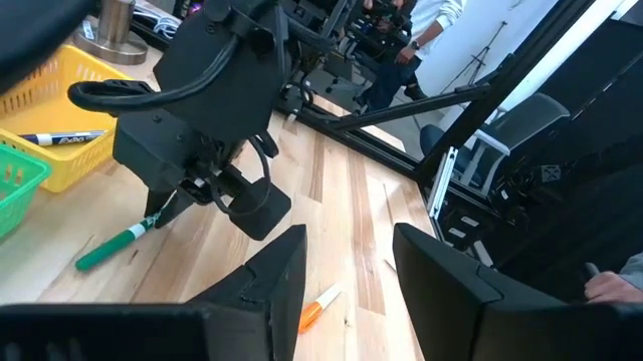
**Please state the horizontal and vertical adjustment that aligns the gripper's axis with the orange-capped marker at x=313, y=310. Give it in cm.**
left 2.1 cm and down 17.5 cm

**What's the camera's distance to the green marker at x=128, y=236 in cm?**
28.0 cm

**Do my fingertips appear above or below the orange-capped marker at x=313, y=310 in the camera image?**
above

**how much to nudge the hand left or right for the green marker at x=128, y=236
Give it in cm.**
left 18.0 cm

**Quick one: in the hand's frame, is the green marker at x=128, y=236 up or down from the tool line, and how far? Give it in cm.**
down 8.3 cm

